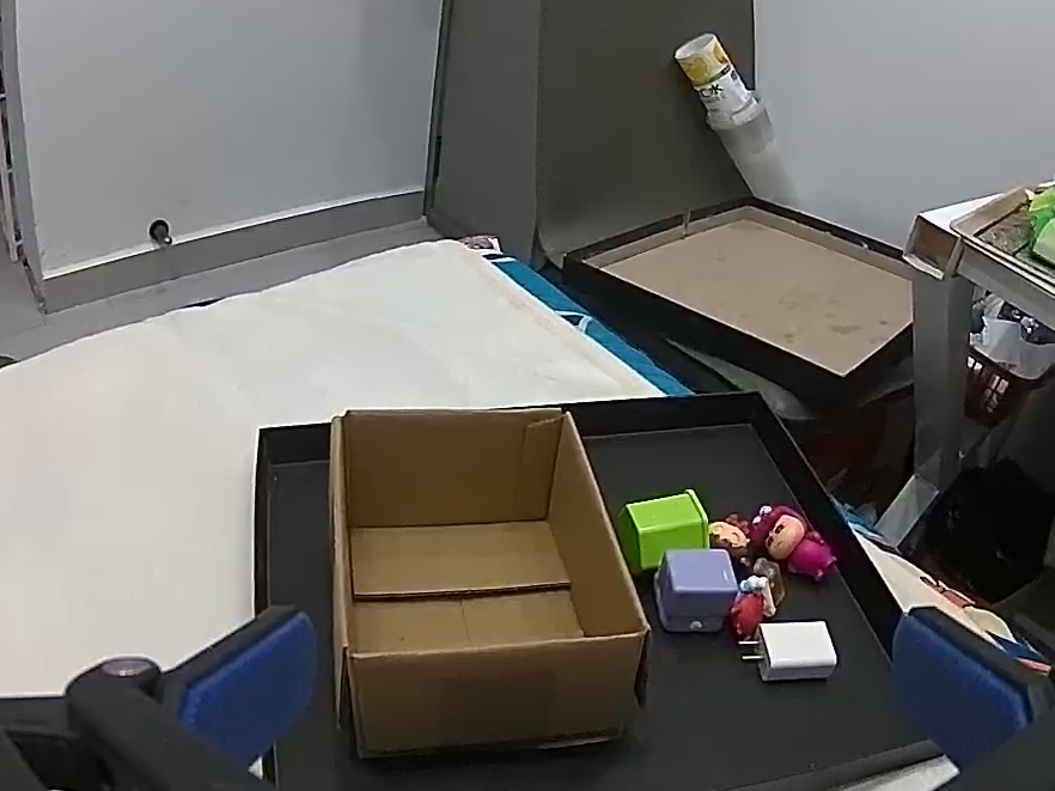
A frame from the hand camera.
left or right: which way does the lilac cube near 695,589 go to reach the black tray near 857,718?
right
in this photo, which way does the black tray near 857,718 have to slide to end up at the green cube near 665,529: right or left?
left
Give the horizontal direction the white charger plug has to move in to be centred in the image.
left
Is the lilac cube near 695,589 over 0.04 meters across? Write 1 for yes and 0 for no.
1
